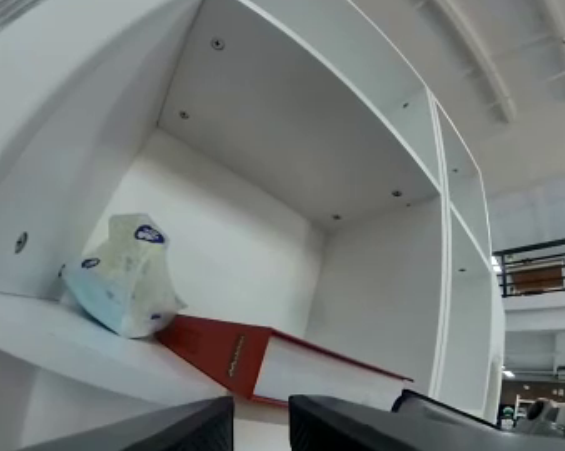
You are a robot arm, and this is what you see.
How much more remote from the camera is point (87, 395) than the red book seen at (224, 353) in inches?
3.5
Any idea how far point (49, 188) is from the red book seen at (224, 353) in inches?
6.1
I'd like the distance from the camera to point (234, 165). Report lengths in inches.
16.6
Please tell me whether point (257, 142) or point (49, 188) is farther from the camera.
point (257, 142)
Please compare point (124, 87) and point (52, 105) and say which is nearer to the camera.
point (52, 105)
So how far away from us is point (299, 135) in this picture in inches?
13.5
